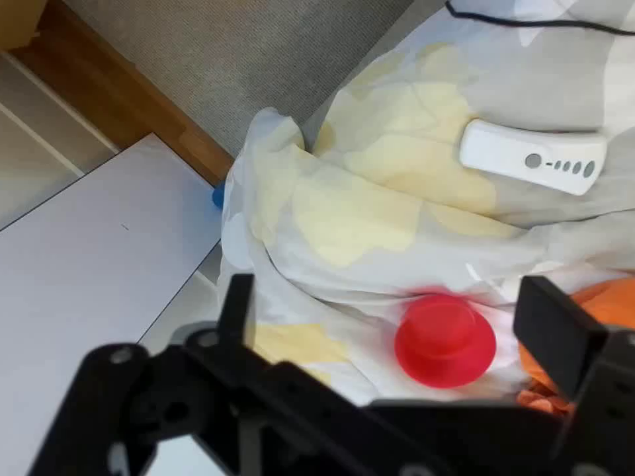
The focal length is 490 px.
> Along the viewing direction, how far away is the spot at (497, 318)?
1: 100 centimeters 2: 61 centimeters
2
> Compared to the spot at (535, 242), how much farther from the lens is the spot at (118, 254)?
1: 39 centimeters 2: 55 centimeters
2
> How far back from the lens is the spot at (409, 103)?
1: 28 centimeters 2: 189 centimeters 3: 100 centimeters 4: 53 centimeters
4
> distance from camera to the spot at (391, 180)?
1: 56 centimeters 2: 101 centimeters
1
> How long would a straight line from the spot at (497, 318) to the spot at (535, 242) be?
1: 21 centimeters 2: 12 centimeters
2
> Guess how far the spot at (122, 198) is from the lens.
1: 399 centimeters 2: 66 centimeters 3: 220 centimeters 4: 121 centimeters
4
